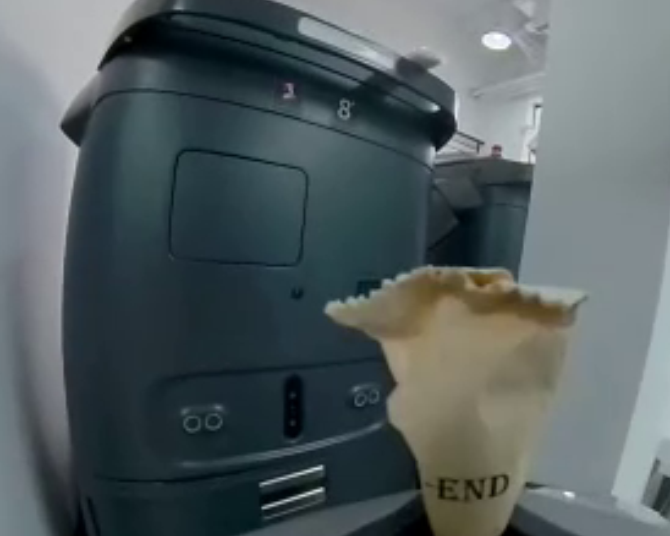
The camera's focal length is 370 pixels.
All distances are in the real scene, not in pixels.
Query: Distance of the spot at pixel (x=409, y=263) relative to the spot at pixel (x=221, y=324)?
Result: 0.291 metres
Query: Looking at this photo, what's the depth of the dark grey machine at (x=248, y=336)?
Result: 0.458 metres
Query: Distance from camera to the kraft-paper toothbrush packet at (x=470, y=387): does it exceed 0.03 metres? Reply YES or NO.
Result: YES
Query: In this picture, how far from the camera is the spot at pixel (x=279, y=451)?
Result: 0.482 metres
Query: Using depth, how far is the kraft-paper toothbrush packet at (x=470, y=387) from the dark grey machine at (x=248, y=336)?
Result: 0.421 metres
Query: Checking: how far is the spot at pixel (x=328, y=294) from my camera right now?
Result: 0.502 metres
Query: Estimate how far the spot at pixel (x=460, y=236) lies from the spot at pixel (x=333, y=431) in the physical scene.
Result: 0.560 metres
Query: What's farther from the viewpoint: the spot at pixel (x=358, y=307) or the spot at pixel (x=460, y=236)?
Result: The spot at pixel (x=460, y=236)
